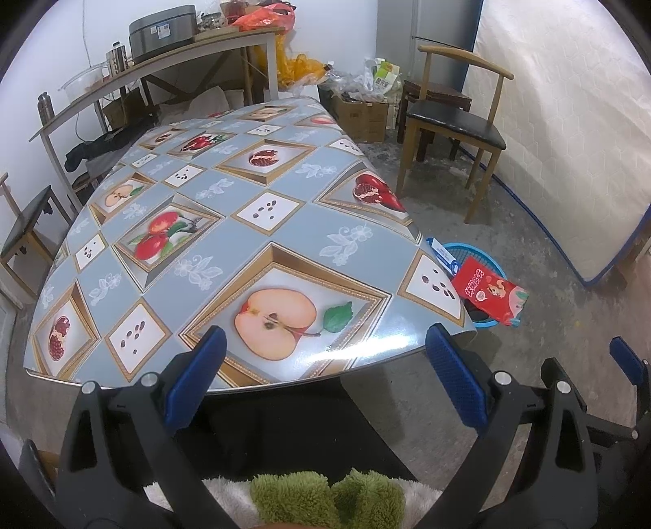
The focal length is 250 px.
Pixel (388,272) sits 22.3 centimetres from the camera.
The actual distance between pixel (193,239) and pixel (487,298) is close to 60.9 centimetres.
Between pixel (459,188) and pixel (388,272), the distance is 121.6 centimetres.
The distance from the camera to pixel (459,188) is 117.2 centimetres.
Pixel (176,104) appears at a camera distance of 104.1 centimetres.
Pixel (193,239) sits 26.0 centimetres from the camera.
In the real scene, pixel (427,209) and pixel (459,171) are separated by 51.6 centimetres, point to point.
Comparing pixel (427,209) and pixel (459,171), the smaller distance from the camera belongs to pixel (427,209).
